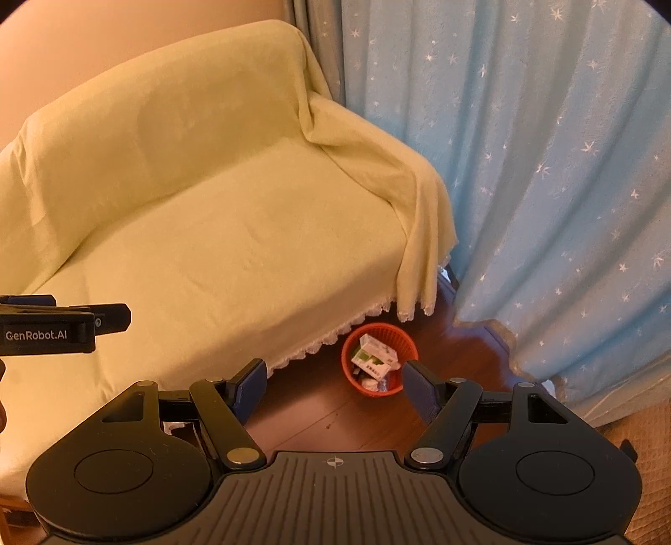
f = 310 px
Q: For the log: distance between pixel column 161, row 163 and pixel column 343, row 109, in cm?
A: 57.8 cm
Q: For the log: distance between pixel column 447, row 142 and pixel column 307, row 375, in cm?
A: 85.6 cm
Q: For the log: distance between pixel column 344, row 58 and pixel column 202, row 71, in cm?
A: 45.1 cm
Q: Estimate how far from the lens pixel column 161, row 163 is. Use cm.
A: 78.5 cm
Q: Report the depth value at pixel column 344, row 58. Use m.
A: 0.787 m
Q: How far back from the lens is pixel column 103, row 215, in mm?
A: 768 mm
